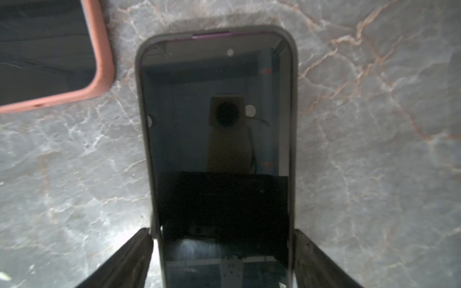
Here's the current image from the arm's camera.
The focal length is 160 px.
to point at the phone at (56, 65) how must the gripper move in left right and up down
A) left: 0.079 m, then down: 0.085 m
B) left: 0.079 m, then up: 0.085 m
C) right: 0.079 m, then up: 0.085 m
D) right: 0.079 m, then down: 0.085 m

B

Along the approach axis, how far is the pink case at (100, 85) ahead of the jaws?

0.020 m

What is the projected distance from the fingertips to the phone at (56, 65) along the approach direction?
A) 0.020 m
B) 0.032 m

A

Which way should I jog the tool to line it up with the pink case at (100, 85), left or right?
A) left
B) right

A

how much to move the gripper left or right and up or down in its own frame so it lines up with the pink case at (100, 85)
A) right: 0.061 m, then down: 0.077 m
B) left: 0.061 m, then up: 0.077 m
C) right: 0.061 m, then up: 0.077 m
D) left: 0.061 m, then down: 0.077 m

B

